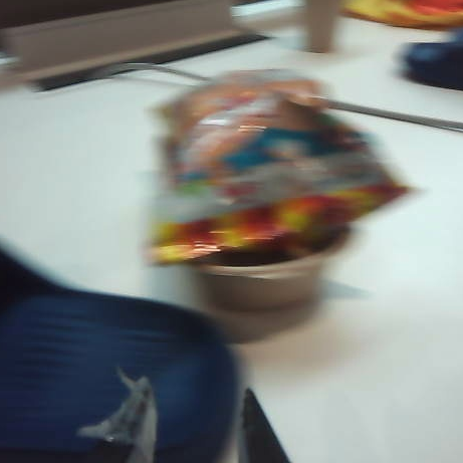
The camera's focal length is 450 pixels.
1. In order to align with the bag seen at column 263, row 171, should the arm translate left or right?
For the bag seen at column 263, row 171, it's right.
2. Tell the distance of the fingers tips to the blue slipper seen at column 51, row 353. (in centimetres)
About 15.4 cm from the blue slipper seen at column 51, row 353.
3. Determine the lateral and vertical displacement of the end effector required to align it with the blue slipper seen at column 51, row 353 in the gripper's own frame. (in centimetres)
Aligning the claw with the blue slipper seen at column 51, row 353 in gripper coordinates takes 8.4 cm left and 8.4 cm down.
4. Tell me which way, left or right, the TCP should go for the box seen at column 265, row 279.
Right, I think.
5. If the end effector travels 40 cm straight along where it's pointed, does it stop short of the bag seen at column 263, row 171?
No
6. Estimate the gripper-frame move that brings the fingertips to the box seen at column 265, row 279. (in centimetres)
In the gripper frame, the offset from the fingertips to the box seen at column 265, row 279 is 2.1 cm right, 6.0 cm down and 12.7 cm forward.
